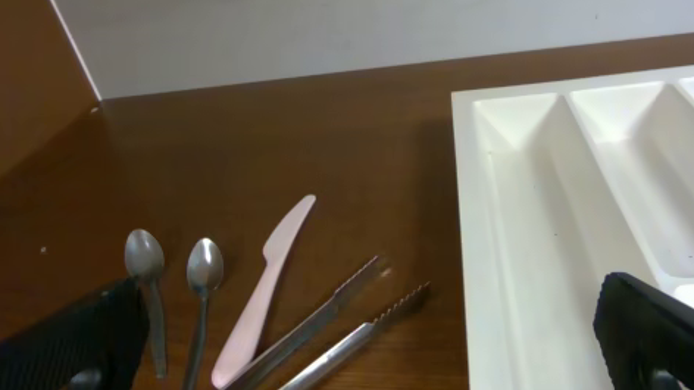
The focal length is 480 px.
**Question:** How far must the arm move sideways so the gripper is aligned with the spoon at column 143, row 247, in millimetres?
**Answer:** 177 mm to the left, roughly.

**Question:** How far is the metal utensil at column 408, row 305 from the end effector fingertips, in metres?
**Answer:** Roughly 0.213 m.

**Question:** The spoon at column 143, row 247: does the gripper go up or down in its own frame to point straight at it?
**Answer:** In the gripper's own frame, pointing straight at the spoon at column 143, row 247 requires the gripper to move down.

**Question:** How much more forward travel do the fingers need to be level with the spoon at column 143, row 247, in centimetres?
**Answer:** That'd be 21.6 cm.

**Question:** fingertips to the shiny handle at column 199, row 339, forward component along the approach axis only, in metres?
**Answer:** The shiny handle at column 199, row 339: 0.142 m.

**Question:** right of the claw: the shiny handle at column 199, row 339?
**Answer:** nope

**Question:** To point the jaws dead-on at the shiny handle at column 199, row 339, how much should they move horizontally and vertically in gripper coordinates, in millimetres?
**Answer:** Shift 112 mm to the left and 179 mm down.

